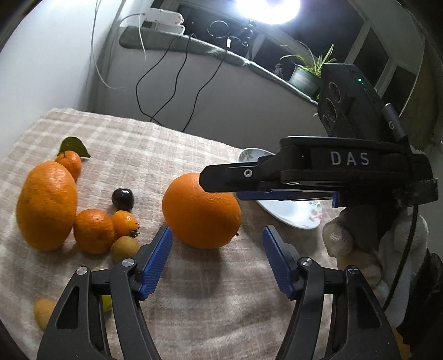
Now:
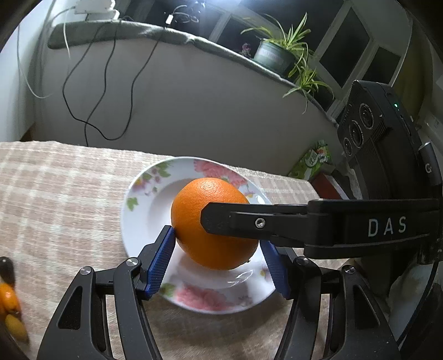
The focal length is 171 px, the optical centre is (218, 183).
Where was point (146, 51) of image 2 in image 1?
[211, 68]
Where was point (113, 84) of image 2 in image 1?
[182, 90]
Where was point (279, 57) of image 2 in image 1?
[311, 81]
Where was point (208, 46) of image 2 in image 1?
[258, 69]
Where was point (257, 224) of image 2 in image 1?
moved
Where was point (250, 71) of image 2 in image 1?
[287, 92]
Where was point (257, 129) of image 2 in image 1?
hidden
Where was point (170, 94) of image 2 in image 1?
[226, 105]
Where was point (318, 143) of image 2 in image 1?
hidden
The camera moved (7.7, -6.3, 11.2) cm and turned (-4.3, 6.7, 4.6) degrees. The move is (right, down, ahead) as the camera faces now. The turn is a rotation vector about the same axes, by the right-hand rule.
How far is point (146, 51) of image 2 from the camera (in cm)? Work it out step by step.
In image 1: (211, 68)
Lens distortion: too large to triangulate
Depth by eye: about 29.7 cm
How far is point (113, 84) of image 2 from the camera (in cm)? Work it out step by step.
In image 1: (182, 90)
Lens distortion: too large to triangulate
Depth by eye: about 32.5 cm
